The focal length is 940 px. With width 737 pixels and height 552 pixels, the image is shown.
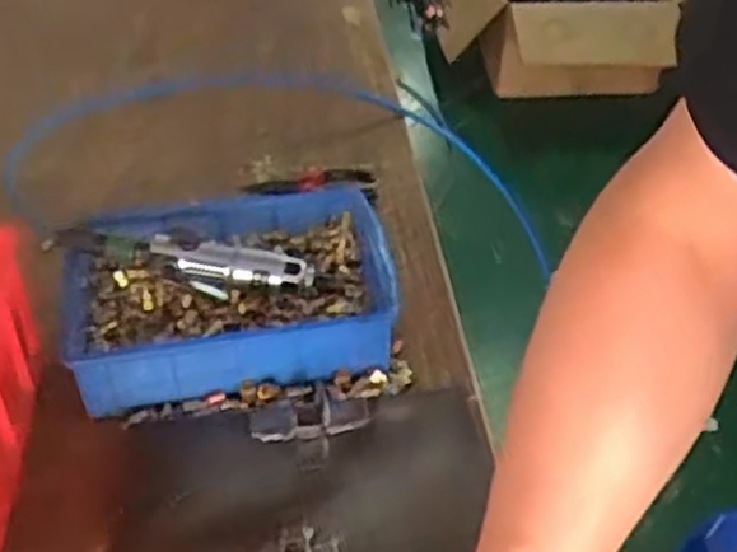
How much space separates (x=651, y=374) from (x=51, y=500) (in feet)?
1.671

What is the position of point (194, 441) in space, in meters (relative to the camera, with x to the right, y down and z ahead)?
(-0.150, 0.143, 0.810)

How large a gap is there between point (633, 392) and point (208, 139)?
2.571ft

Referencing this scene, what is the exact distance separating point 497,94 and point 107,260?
198.4 centimetres

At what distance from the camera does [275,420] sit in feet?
2.696

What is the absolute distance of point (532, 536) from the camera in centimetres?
42.5

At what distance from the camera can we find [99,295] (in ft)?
2.976

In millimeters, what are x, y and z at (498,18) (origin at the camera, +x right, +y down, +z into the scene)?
(378, -751, 2733)

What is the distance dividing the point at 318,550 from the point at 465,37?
2.197 m

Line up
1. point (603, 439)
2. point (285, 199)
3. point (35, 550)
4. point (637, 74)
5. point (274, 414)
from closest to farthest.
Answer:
point (603, 439), point (35, 550), point (274, 414), point (285, 199), point (637, 74)

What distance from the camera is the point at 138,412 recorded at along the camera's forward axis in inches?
32.89

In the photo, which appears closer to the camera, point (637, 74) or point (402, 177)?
point (402, 177)

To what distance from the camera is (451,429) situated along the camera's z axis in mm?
824

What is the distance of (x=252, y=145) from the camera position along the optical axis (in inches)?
45.56

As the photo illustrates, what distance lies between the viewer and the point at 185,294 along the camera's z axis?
2.947ft

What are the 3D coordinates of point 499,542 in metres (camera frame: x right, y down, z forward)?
(0.061, 0.124, 0.437)

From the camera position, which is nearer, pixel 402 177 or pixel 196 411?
pixel 196 411

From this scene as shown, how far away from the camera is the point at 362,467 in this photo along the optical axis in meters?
0.783

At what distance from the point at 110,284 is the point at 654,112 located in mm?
2058

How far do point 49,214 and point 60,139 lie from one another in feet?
0.440

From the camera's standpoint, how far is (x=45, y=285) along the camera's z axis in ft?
3.031

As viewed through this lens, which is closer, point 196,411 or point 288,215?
point 196,411

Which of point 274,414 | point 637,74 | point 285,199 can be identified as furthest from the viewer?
point 637,74
